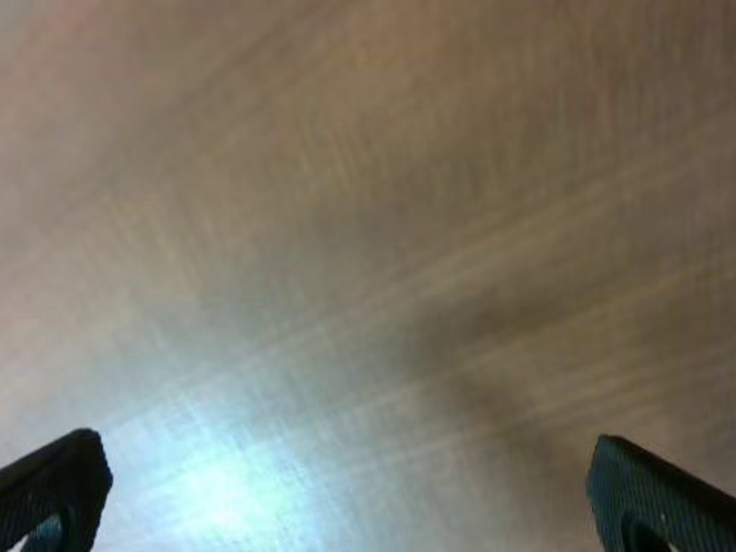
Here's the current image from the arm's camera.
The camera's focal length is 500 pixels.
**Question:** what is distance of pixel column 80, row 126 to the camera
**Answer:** 21.1cm.

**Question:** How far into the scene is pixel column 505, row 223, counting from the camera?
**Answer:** 13.2cm.

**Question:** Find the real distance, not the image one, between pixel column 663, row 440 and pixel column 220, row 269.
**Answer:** 13.4cm.

